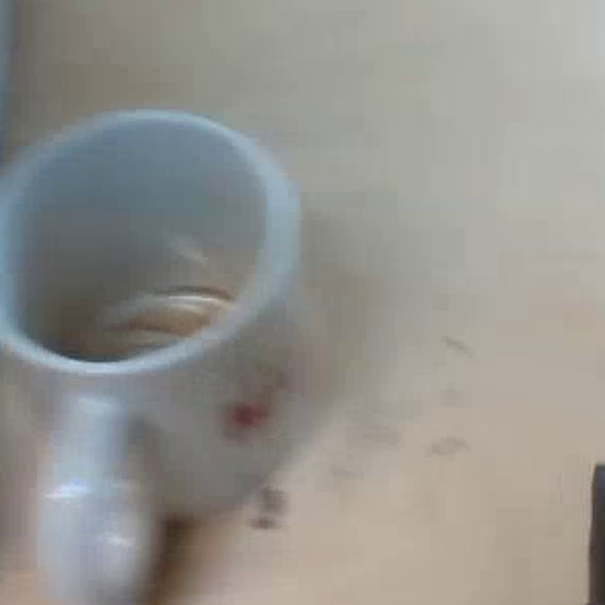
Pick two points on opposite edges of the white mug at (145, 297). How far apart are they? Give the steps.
True span ≈ 12.0 cm
Opposite edges: (99, 119), (202, 513)
Span in the image = sqrt((202 - 99)^2 + (513 - 119)^2) = 407 px
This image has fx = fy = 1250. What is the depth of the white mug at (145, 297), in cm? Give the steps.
Depth = focal length * true span / span in the image = 1250 * 12.0 / 407 = 36.9 cm
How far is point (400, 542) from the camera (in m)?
0.373
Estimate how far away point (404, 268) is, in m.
0.427
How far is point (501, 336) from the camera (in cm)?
40.9
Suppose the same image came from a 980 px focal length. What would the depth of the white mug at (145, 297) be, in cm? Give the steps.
Depth = focal length * true span / span in the image = 980 * 12.0 / 407 = 28.9 cm
